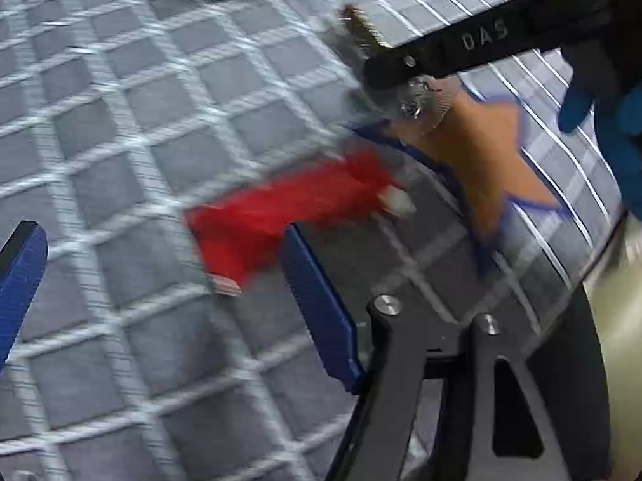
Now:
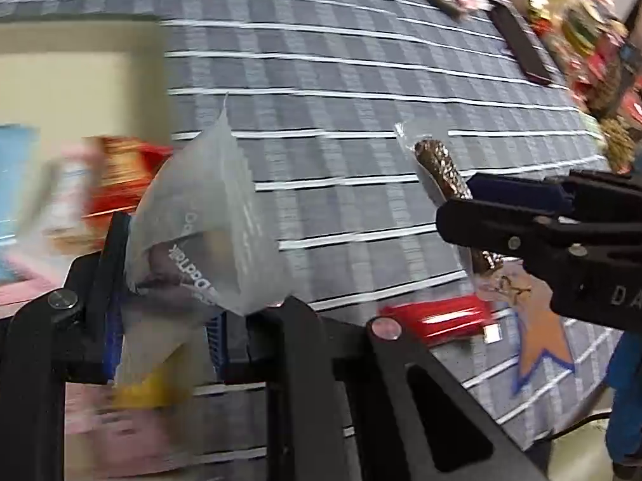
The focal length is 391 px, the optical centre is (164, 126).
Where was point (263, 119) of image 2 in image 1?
[22, 62]
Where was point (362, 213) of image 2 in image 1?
[141, 114]
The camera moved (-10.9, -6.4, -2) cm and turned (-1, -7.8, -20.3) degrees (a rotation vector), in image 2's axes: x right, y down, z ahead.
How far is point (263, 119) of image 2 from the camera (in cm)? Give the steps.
Match in image 1: (22, 62)
Lens distortion: too large to triangulate
Estimated depth ~ 26.6 cm
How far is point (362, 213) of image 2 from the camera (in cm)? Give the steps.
Match in image 1: (141, 114)
Lens distortion: too large to triangulate
Estimated depth ~ 22.4 cm
